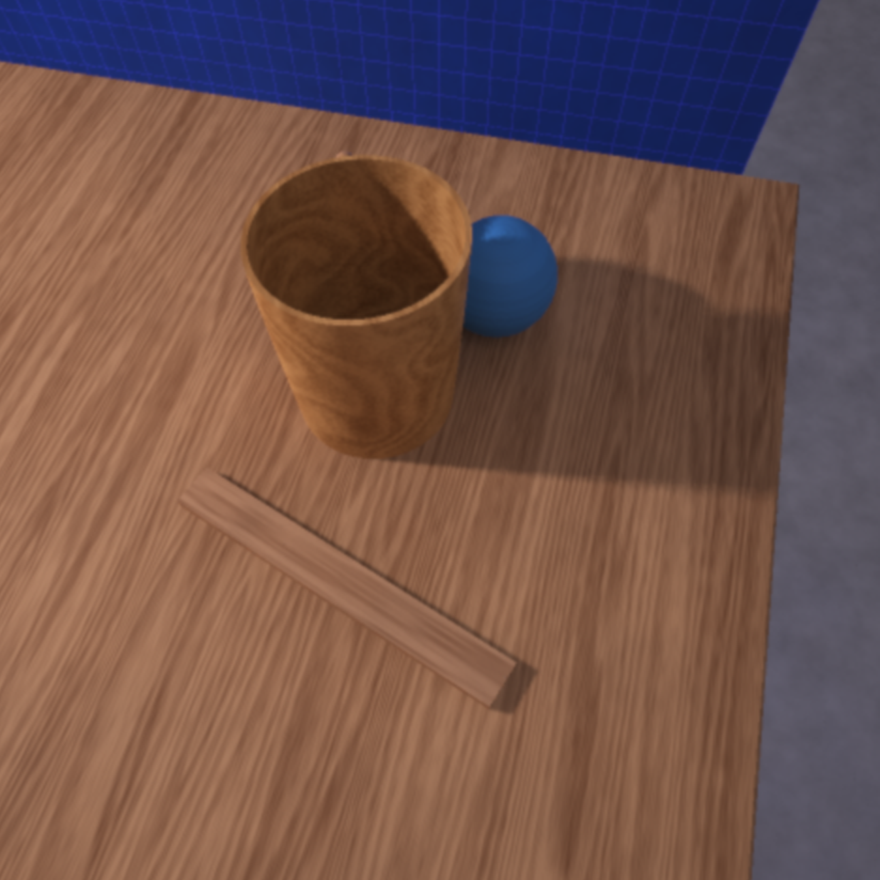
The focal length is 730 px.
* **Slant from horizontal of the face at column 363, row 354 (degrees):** 88
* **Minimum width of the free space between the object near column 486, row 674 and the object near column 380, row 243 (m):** 0.042
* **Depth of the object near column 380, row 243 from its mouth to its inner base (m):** 0.097
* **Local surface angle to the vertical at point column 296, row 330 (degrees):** 2
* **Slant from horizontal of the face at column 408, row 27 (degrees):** 90
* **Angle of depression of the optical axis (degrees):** 59
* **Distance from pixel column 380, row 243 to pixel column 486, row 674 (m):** 0.192
